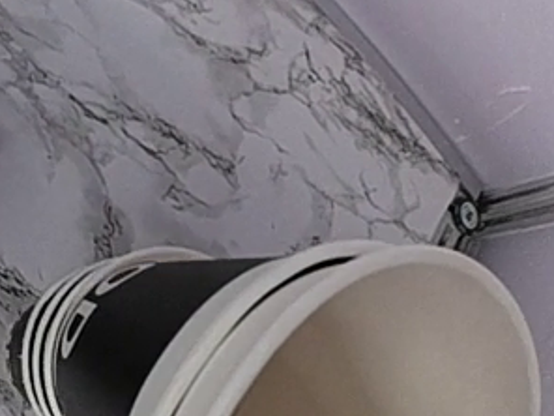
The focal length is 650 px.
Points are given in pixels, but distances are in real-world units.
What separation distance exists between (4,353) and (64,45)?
0.660 ft

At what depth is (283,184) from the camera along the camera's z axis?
476 mm

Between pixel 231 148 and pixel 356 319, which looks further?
pixel 231 148

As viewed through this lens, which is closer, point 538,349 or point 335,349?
point 335,349

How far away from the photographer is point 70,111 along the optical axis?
0.392m

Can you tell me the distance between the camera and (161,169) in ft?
1.382

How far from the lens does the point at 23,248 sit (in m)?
0.359

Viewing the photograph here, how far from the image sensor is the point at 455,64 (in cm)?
55.1

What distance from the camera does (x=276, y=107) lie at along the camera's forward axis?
485mm

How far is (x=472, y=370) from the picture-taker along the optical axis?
139 mm

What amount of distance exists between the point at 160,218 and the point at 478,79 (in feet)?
1.026

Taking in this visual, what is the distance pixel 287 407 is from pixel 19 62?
0.304 metres

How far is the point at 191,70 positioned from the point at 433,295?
0.355 m

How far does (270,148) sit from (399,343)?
33.9 centimetres

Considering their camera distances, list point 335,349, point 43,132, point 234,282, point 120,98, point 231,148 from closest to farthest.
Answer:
1. point 234,282
2. point 335,349
3. point 43,132
4. point 120,98
5. point 231,148

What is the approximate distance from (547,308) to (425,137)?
0.613 ft

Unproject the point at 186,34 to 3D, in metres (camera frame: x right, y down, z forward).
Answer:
(-0.064, -0.126, 0.453)

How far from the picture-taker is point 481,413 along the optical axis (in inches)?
5.64

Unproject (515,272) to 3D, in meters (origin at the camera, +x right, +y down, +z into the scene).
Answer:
(0.218, 0.058, 0.561)

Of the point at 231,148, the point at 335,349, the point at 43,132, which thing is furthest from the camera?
the point at 231,148

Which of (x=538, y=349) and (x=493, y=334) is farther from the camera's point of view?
(x=538, y=349)

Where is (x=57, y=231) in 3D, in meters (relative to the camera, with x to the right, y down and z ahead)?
(-0.132, 0.015, 0.373)

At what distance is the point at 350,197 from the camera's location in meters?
0.511
